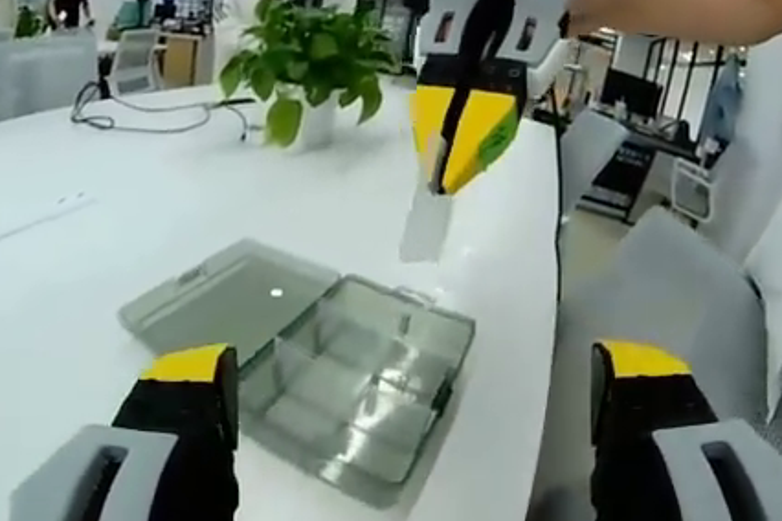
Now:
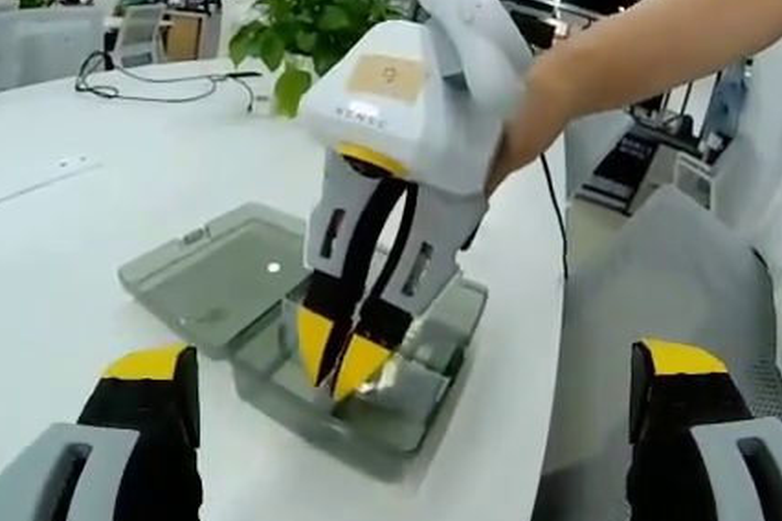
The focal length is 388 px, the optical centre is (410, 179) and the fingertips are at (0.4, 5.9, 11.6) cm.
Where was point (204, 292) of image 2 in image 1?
[201, 330]
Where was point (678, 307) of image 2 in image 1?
[666, 334]
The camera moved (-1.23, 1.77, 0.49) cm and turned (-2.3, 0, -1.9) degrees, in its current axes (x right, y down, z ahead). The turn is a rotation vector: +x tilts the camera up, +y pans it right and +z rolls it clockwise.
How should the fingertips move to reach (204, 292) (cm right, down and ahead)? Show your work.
Match in image 1: (201, 330)
Lens distortion: too large to triangulate
Estimated depth ≈ 23.4 cm
Right of the camera ≈ -14.3 cm
Down from the camera ≈ 7.9 cm
Offset = (right, down, depth) - fingertips = (-14.3, 7.9, 23.4) - (0.4, 5.9, 11.6) = (-14.7, 2.0, 11.8) cm
Would closing now pinch that exact spot? no
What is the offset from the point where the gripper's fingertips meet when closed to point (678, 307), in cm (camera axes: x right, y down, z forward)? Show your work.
Match in image 1: (666, 334)
Lens distortion: too large to triangulate
Estimated depth ≈ 23.1 cm
Right of the camera ≈ 20.4 cm
Down from the camera ≈ 9.7 cm
Offset = (right, down, depth) - fingertips = (20.4, 9.7, 23.1) - (0.4, 5.9, 11.6) = (20.0, 3.8, 11.5) cm
Would closing now pinch that exact spot? no
